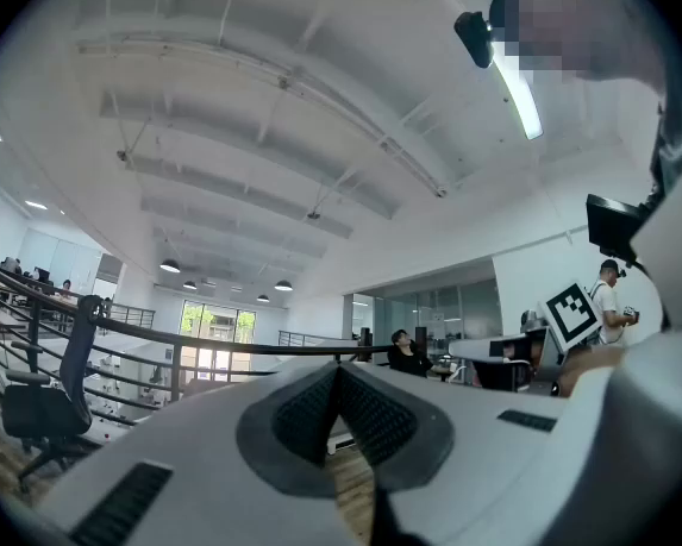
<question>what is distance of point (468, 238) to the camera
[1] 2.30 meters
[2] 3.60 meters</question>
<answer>[1]</answer>
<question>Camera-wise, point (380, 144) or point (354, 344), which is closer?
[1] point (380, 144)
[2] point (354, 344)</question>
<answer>[1]</answer>
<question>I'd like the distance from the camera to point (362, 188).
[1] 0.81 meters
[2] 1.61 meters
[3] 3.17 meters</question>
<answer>[3]</answer>
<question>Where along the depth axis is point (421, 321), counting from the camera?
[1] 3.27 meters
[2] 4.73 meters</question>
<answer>[2]</answer>
